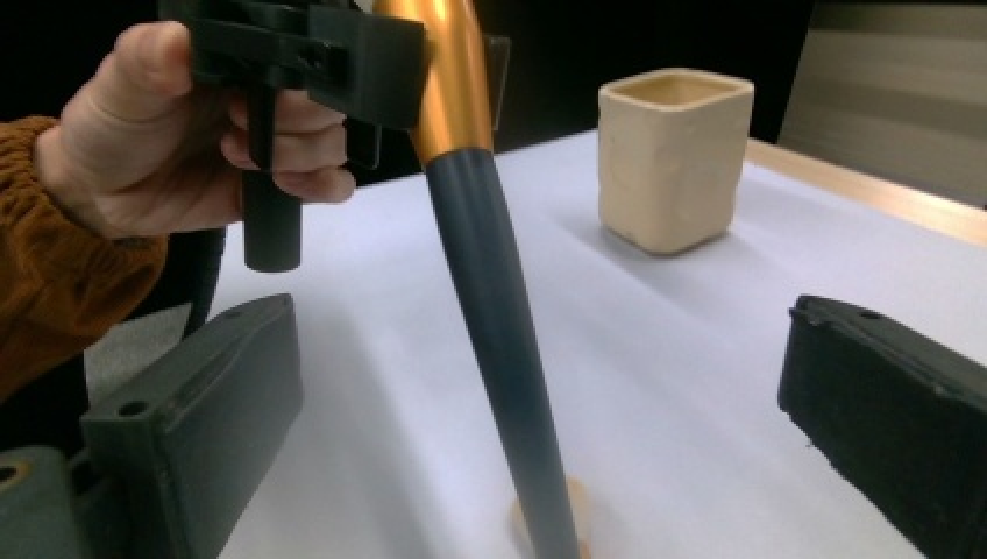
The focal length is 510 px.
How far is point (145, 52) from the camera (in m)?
0.141
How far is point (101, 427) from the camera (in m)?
0.054
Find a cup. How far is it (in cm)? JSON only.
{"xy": [673, 110], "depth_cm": 30.4}
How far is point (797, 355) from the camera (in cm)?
8.4
